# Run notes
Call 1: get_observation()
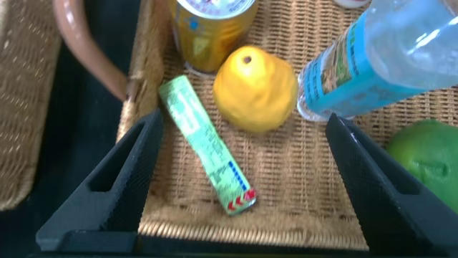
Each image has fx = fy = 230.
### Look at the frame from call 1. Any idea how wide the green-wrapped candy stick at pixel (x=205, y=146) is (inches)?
0.9 inches

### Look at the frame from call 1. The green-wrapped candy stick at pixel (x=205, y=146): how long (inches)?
5.2 inches

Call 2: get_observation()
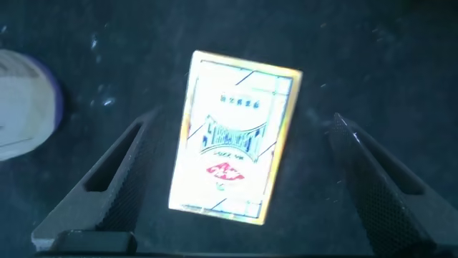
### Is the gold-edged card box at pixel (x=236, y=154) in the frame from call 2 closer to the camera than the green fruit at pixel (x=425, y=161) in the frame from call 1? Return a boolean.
true

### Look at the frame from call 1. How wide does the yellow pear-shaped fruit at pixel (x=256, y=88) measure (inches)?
2.6 inches

